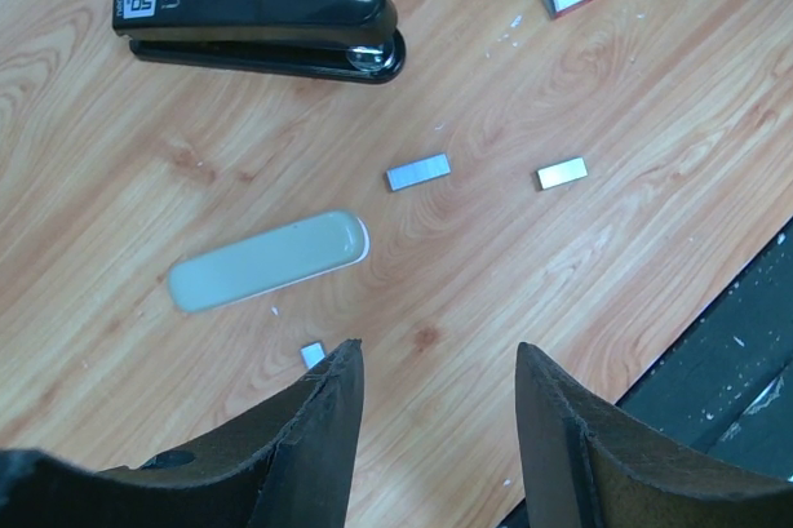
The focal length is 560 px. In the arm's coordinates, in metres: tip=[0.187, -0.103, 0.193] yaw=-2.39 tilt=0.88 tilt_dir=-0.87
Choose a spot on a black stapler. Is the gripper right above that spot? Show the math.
Black stapler: pixel (293, 25)
Spot straight below the gripper: (418, 315)
Offset right in the picture ≈ -0.063 m
Offset up in the picture ≈ 0.142 m
Picture right, in the arm's axes = (cos(yaw), sin(yaw)) = (cos(-2.39), sin(-2.39)) = (-0.731, -0.683)
Picture up, in the arm's axes = (-sin(yaw), cos(yaw)) = (0.683, -0.731)
Move = offset right × picture right + offset up × picture up = -0.063 × (-0.731, -0.683) + 0.142 × (0.683, -0.731) = (0.143, -0.061) m
Goal = tip + move = (0.187, -0.103) + (0.143, -0.061) = (0.330, -0.164) m
Length of the move = √(0.143² + (-0.061)²) = 0.155 m
Lined up (within 0.02 m)? 0.155 ≥ 0.02, so no
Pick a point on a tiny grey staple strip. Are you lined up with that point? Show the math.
Tiny grey staple strip: pixel (430, 168)
Spot straight below the gripper: (418, 315)
Offset right in the picture ≈ 0.006 m
Offset up in the picture ≈ 0.087 m
Picture right, in the arm's axes = (cos(yaw), sin(yaw)) = (cos(-2.39), sin(-2.39)) = (-0.731, -0.683)
Picture up, in the arm's axes = (-sin(yaw), cos(yaw)) = (0.683, -0.731)
Move = offset right × picture right + offset up × picture up = 0.006 × (-0.731, -0.683) + 0.087 × (0.683, -0.731) = (0.055, -0.068) m
Goal = tip + move = (0.187, -0.103) + (0.055, -0.068) = (0.242, -0.171) m
Length of the move = √(0.055² + (-0.068)²) = 0.087 m
Lined up (within 0.02 m)? 0.087 ≥ 0.02, so no
